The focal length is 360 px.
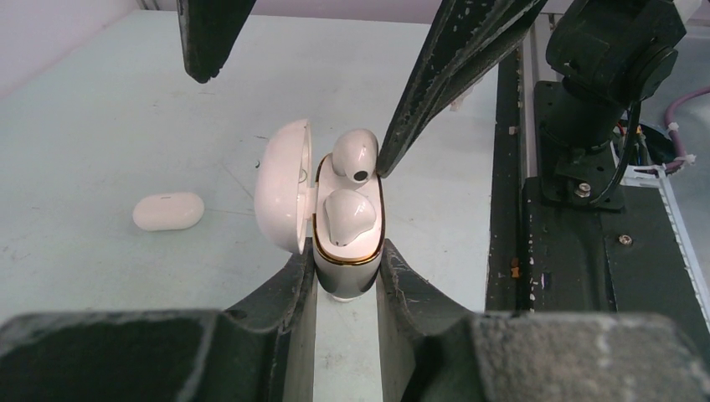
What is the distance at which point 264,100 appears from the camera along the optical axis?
48.2cm

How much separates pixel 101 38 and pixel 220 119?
0.386 m

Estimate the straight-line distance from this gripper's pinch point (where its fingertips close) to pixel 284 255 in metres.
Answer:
0.190

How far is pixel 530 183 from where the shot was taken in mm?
356

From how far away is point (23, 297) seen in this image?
0.315 meters

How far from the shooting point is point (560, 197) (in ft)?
1.096

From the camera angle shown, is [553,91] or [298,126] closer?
[298,126]

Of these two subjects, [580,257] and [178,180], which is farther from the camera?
[178,180]

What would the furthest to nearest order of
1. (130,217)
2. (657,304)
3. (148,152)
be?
(148,152) > (130,217) > (657,304)

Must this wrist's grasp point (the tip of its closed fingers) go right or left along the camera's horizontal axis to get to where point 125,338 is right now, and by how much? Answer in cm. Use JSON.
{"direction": "left", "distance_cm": 1.9}

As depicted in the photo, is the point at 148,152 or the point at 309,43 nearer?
the point at 148,152

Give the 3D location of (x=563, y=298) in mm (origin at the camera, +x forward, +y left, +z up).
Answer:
(280, -162, -76)

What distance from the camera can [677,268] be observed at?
0.286 metres

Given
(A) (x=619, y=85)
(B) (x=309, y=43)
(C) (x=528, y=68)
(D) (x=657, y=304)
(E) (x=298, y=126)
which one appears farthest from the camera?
(B) (x=309, y=43)

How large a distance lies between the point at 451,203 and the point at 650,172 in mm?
203

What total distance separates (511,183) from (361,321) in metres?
0.215

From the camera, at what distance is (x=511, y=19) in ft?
0.371

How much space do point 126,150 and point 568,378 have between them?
512 millimetres

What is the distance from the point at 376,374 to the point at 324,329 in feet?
0.169

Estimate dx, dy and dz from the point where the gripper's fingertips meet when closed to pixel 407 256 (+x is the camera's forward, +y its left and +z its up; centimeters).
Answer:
(16.7, -4.6, -3.0)

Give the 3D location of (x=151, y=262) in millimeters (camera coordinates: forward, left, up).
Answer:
(330, 191, -56)

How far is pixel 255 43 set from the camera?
589 mm

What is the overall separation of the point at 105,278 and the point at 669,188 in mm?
533

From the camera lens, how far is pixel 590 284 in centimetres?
28.6

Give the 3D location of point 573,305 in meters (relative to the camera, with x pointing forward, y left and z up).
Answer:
(0.276, -0.167, -0.080)

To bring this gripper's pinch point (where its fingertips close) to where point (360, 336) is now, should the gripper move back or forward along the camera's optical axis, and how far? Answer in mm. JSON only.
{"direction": "forward", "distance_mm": 126}

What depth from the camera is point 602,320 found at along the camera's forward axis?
0.034 meters
